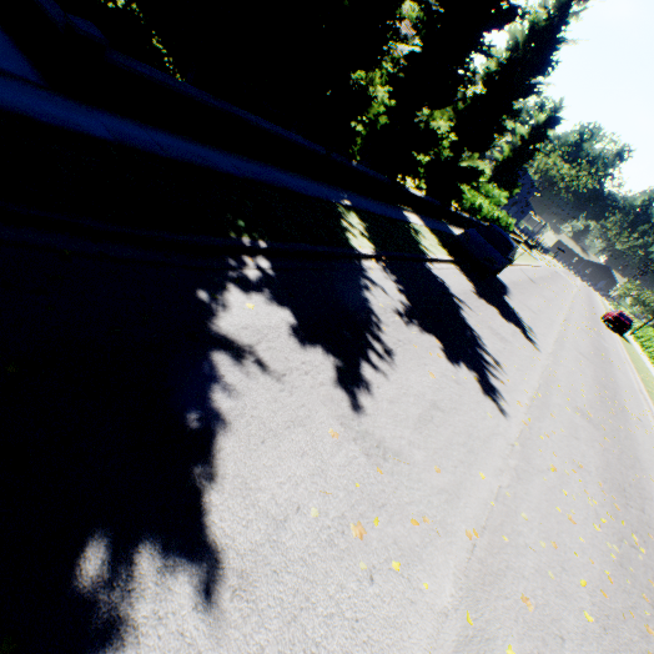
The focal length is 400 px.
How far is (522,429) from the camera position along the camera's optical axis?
695cm

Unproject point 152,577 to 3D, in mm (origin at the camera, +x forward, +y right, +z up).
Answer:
(2073, -941, -1347)

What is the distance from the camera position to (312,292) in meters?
5.96

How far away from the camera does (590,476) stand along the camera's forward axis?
7.30 metres

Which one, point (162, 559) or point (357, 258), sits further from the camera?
point (357, 258)

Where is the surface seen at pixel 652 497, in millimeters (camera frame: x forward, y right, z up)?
(8552, 6526, -3445)

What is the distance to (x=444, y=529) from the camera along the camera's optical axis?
386 cm

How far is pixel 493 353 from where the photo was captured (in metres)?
9.31

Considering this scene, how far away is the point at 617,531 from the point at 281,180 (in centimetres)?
876

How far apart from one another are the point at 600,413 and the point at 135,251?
12.2 metres

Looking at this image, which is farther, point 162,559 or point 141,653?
point 162,559

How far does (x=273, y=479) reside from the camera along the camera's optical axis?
10.0ft

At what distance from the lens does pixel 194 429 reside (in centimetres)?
291

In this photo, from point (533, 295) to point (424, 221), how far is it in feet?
28.2

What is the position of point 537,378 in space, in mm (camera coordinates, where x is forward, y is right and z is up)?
(9978, 5002, -1245)

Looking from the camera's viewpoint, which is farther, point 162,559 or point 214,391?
point 214,391

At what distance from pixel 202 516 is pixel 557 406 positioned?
29.5 ft

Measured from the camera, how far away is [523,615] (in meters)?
3.68

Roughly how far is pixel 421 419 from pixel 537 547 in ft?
5.92

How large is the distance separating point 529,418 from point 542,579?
3.69 metres

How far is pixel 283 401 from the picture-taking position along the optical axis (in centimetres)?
379

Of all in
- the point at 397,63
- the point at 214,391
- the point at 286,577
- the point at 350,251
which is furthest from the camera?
the point at 397,63

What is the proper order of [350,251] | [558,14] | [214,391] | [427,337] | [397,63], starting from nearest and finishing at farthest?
[214,391] → [427,337] → [350,251] → [397,63] → [558,14]
